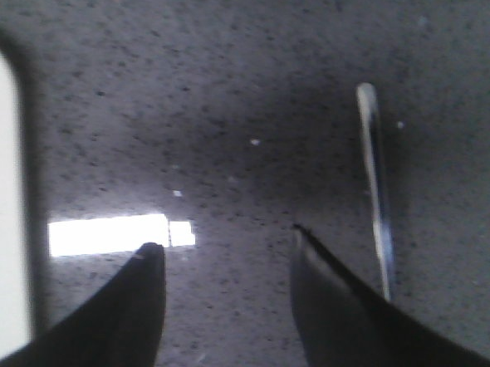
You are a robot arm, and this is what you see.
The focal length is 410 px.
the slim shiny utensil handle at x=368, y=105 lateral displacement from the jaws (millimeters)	right by 67
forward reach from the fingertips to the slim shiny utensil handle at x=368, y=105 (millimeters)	99
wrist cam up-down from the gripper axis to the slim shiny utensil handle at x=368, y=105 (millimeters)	up by 25
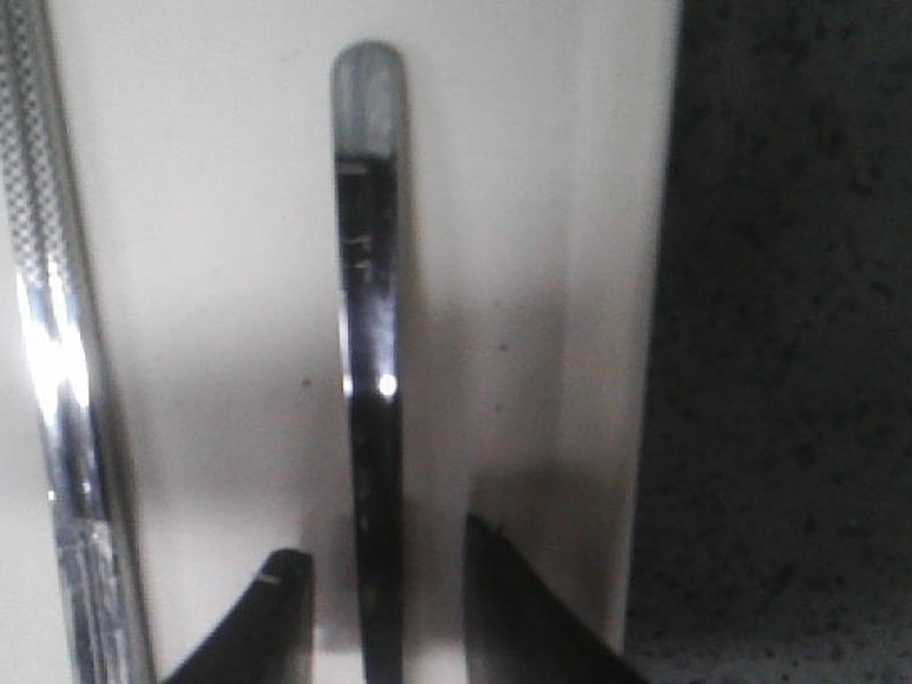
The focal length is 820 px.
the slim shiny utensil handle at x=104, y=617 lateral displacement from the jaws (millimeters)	left by 48
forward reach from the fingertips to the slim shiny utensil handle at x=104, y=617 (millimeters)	15
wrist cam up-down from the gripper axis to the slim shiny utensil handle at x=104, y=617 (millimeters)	down by 13
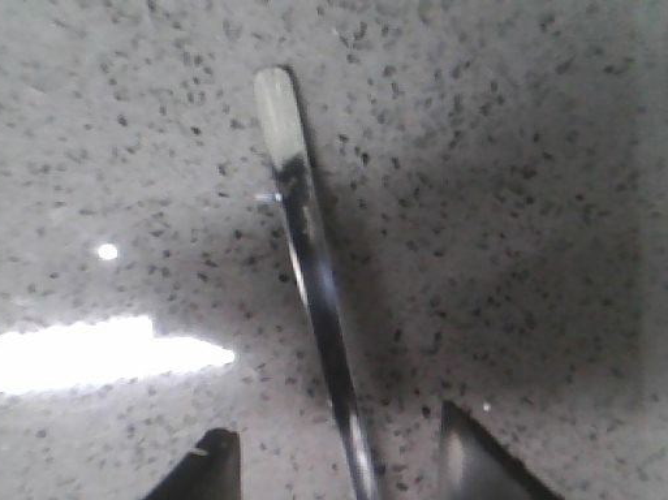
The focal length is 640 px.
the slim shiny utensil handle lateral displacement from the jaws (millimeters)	left by 15
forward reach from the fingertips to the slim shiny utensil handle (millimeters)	48
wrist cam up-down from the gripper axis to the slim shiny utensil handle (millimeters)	up by 58
